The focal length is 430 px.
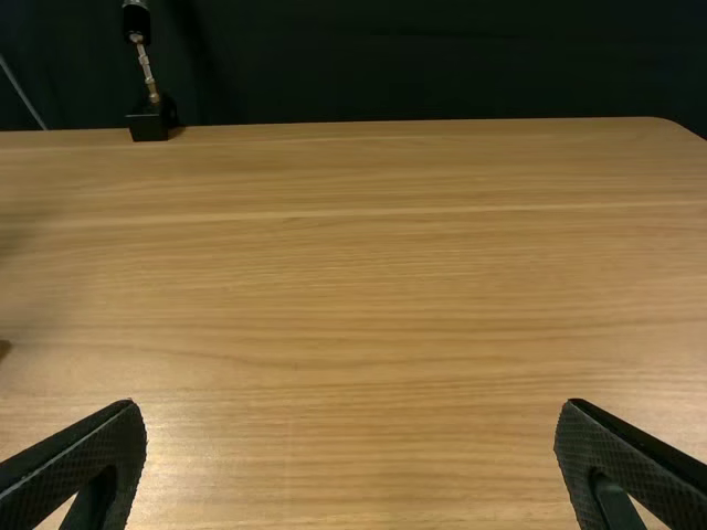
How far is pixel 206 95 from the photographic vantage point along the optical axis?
0.66 metres

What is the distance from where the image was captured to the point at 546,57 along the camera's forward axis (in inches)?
23.79

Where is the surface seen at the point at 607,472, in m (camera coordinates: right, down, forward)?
(0.047, 0.037, 0.076)

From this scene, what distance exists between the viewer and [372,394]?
10.10 inches

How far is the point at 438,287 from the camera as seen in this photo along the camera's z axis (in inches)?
13.00

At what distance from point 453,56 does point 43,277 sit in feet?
1.87

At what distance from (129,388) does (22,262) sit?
0.19 metres

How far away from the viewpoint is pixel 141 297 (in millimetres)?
325

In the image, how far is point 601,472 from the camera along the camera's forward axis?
77 millimetres

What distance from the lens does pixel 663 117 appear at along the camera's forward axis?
64.6 centimetres

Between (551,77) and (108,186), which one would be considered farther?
(551,77)

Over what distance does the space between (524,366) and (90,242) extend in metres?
0.37

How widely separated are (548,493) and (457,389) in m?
0.07

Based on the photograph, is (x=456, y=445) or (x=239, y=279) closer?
(x=456, y=445)

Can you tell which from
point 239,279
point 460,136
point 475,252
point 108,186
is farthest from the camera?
point 460,136

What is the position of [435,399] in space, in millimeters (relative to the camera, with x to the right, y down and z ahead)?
(53, 79, 254)

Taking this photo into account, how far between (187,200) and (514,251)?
0.32m

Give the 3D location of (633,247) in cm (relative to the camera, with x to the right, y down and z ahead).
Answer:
(24.9, -1.7, 36.8)

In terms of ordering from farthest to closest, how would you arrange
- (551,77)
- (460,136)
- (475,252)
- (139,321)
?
1. (551,77)
2. (460,136)
3. (475,252)
4. (139,321)

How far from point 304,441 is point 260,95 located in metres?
0.56

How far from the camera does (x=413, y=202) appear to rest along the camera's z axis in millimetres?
427

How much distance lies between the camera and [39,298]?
326 mm
